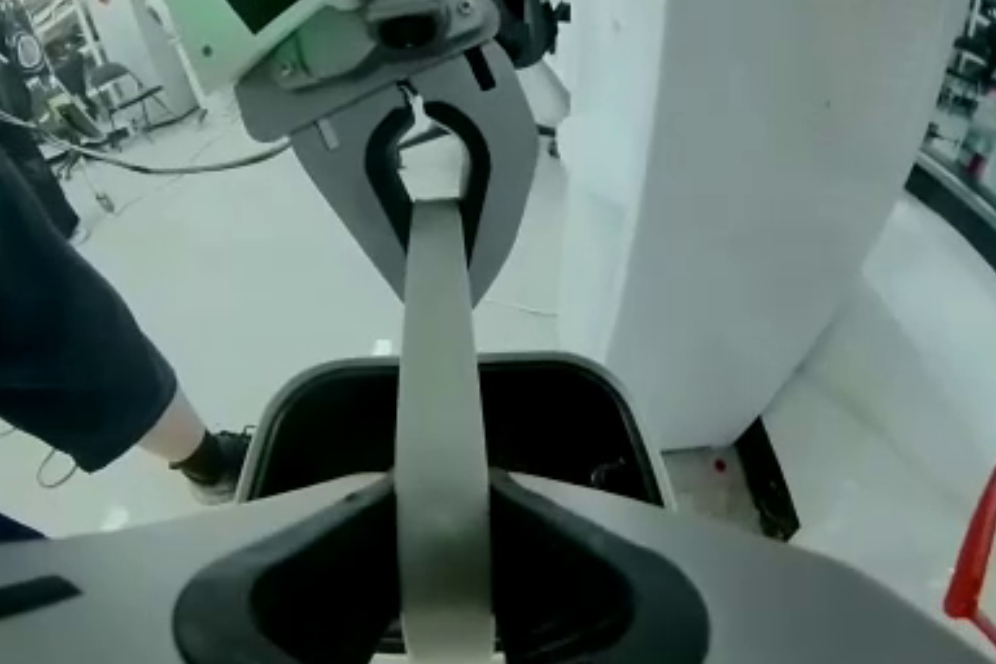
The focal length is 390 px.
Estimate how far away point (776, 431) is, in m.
0.447
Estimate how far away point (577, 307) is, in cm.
55.3
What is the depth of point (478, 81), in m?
0.140
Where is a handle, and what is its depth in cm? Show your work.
Position in the image: (442, 367)
Edge pixels: (394, 434), (482, 432)
Size in the image = sqrt((482 - 394)^2 + (434 - 432)^2) = 88 px
Physical size: about 2.4 cm
Depth = focal length * physical size / size in the image = 390 * 2.4 / 88 = 10.6 cm
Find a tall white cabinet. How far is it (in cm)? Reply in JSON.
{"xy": [750, 29], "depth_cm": 18.8}
